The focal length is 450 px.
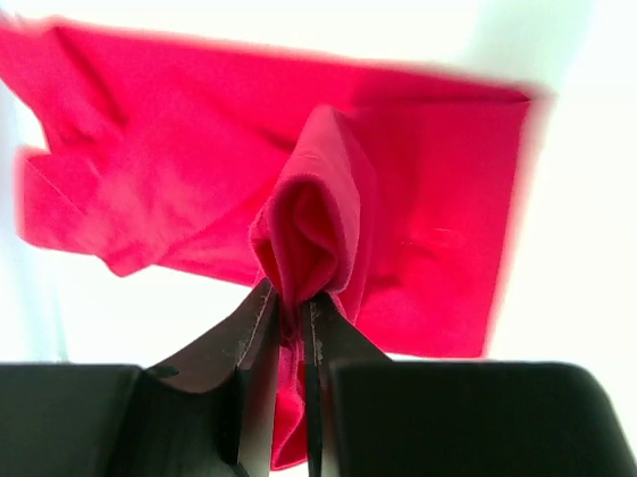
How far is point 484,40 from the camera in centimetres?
23.6

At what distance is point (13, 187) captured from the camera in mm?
392

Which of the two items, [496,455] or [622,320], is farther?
[622,320]

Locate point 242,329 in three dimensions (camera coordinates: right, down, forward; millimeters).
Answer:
(-17, 20, 97)

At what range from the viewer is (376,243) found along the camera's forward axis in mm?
286

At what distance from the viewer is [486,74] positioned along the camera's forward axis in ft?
0.795

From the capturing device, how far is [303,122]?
0.281m

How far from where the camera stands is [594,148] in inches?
9.51

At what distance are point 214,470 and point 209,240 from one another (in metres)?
0.287

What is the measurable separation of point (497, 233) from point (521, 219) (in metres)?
0.016

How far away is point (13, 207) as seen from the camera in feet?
1.309

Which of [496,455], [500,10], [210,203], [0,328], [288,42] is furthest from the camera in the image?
[0,328]

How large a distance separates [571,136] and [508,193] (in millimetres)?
44

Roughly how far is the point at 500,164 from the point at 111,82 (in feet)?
0.859

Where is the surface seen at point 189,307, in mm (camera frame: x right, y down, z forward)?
(-115, 61, 390)

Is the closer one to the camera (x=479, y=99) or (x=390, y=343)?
(x=479, y=99)

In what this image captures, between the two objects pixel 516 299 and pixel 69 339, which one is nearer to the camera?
pixel 516 299

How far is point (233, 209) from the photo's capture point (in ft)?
1.038

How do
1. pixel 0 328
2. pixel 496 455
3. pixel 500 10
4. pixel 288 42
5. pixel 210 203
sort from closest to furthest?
pixel 496 455
pixel 500 10
pixel 288 42
pixel 210 203
pixel 0 328

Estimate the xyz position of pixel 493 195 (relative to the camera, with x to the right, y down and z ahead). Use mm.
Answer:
(105, -25, 267)

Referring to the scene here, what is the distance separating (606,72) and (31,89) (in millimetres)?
377

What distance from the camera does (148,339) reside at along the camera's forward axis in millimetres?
426
